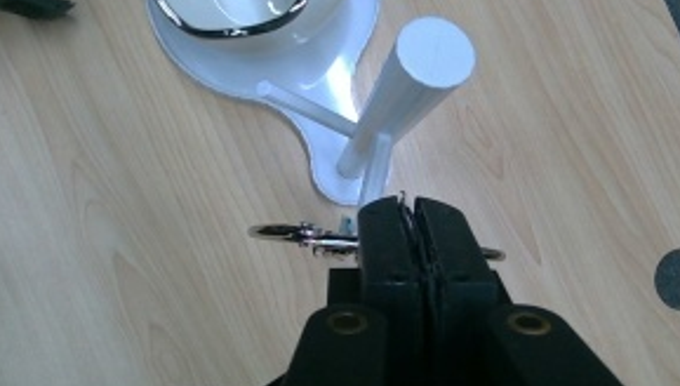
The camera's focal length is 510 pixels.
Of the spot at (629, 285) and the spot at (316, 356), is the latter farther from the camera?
no
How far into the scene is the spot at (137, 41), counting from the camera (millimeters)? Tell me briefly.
Maybe 377mm.
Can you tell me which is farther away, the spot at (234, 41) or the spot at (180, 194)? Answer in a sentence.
The spot at (180, 194) is more distant.
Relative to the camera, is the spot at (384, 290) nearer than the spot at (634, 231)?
yes
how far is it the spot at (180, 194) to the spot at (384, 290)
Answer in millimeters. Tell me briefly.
314mm or so.
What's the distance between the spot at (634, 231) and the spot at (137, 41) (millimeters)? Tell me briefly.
Roughly 402mm in a straight line.
